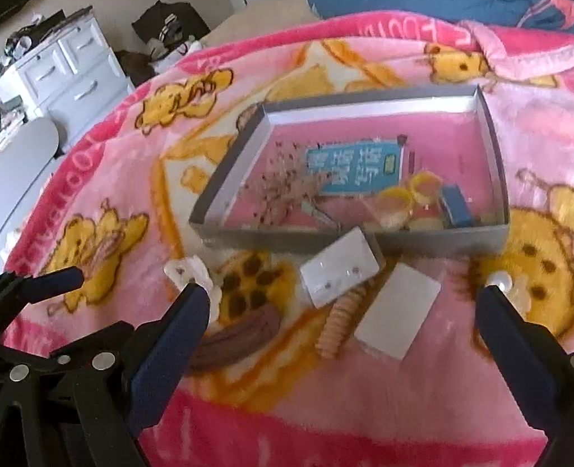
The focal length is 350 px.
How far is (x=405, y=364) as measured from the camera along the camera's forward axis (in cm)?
22.3

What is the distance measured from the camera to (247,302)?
305 mm

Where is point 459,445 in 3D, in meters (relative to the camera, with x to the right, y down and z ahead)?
(0.103, 0.143, 0.172)

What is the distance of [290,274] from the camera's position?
31.1cm

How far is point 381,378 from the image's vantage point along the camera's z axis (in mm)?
223

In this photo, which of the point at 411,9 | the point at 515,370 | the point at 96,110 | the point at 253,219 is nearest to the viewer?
the point at 515,370

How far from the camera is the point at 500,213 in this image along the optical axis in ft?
0.830

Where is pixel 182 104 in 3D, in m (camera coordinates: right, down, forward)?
(-0.220, -0.253, 0.645)

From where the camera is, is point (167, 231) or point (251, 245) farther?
point (167, 231)

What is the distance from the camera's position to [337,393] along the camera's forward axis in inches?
9.00

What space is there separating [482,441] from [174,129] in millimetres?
617

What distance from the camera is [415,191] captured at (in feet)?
0.991

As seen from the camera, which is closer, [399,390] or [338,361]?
[399,390]

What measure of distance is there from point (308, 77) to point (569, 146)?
44.0cm

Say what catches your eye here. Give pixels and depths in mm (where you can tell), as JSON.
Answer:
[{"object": "blue card", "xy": [357, 166], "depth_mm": 368}, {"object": "coiled peach hair tie", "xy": [340, 326]}, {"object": "shallow grey box", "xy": [439, 241], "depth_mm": 253}]

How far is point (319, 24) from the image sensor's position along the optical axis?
620 millimetres

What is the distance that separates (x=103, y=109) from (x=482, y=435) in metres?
1.728

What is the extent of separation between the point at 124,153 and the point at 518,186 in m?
0.621
